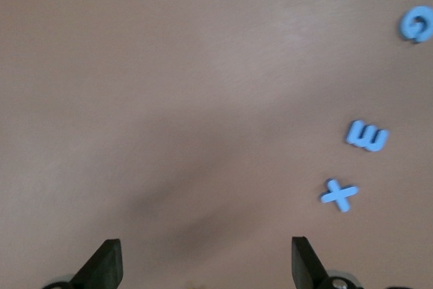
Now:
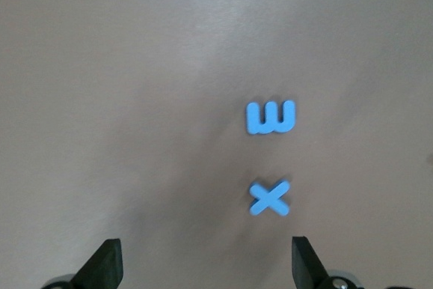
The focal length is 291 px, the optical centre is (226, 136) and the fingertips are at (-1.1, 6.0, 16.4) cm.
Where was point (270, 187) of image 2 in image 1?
[343, 186]
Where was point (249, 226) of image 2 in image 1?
[312, 209]
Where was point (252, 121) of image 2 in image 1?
[352, 134]
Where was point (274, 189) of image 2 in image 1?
[346, 189]
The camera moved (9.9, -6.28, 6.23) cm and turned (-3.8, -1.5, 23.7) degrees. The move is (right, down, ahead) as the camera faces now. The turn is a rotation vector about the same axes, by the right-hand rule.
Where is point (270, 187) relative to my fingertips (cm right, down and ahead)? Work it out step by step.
Match in image 1: (343, 186)
Lens distortion: small
With the camera's turn undone = (343, 186) rotated by (3.8, 1.5, -23.7) degrees = (358, 114)
Shift in x = 358 − 270 = 88 px
Pixels from centre = 358 − 226 = 132 px
Depth = (focal length × move right − pixels from centre × move ahead) / shift = (291 × 9.9 − 132 × 6.23) / 88 = (2880.9 − 822.36) / 88 = 2058.54 / 88 = 23.4 cm
Right of the camera = (x − centre x) × depth / focal length = (270 − 226) × 23.4 / 291 = 3.5 cm
Down from the camera = (y − centre y) × depth / focal length = (187 − 136) × 23.4 / 291 = 4.1 cm
From the fingertips = (right, down, depth) − fingertips = (3.5, 4.1, 23.4) − (-1.1, 6.0, 16.4) = (4.6, -1.9, 7.0) cm
Is that point where the fingertips would close? no
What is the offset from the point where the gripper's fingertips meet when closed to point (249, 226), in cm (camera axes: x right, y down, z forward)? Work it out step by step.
Match in image 1: (312, 209)
Lens distortion: small
With the camera's turn undone = (312, 209) rotated by (3.8, 1.5, -23.7) degrees = (337, 148)
Shift in x = 337 − 249 = 88 px
Pixels from centre = 337 − 226 = 111 px
Depth = (focal length × move right − pixels from centre × move ahead) / shift = (291 × 9.9 − 111 × 6.23) / 88 = (2880.9 − 691.53) / 88 = 2189.37 / 88 = 24.9 cm
Right of the camera = (x − centre x) × depth / focal length = (249 − 226) × 24.9 / 291 = 2.0 cm
Down from the camera = (y − centre y) × depth / focal length = (226 − 136) × 24.9 / 291 = 7.7 cm
From the fingertips = (right, down, depth) − fingertips = (2.0, 7.7, 24.9) − (-1.1, 6.0, 16.4) = (3.1, 1.7, 8.5) cm
Is that point where the fingertips would close? no
